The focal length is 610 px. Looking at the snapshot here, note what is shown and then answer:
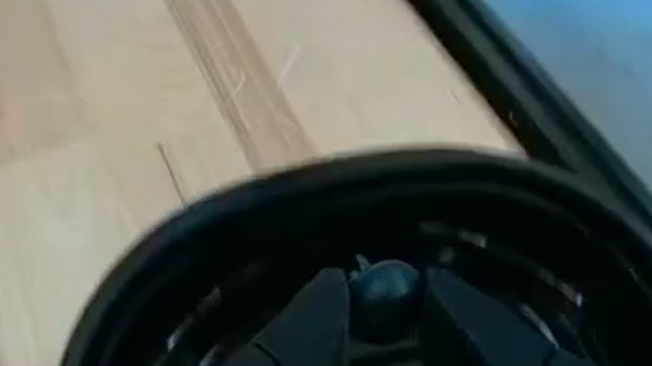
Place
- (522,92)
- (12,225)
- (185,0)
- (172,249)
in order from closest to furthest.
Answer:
(172,249) < (12,225) < (522,92) < (185,0)

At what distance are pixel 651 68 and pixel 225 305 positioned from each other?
4.143ft

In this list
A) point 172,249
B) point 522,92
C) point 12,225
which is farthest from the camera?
point 522,92

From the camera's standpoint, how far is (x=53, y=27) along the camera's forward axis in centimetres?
24.4

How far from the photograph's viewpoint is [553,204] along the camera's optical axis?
6.17 inches

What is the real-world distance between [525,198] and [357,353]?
6.4 centimetres

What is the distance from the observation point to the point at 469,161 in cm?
15.7

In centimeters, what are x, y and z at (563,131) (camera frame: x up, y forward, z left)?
(1.7, 20.8, -8.1)

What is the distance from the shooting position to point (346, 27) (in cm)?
24.9

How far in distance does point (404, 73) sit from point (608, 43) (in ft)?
3.779

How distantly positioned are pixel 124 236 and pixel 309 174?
0.258 feet

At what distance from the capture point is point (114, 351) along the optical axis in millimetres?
133

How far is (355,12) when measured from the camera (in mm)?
253

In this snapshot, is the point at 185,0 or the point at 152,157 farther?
the point at 185,0

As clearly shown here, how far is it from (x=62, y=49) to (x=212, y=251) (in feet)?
0.446

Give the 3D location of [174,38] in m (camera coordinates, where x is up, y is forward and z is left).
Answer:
(0.058, 0.243, 0.061)

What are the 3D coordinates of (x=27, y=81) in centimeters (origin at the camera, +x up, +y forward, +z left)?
(3.9, 23.0, 11.5)

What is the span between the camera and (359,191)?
15.7 centimetres

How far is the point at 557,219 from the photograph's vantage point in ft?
0.514

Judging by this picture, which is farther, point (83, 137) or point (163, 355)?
point (83, 137)

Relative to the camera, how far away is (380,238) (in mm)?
166

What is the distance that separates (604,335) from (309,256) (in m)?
0.080

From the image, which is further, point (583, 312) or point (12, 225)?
point (12, 225)
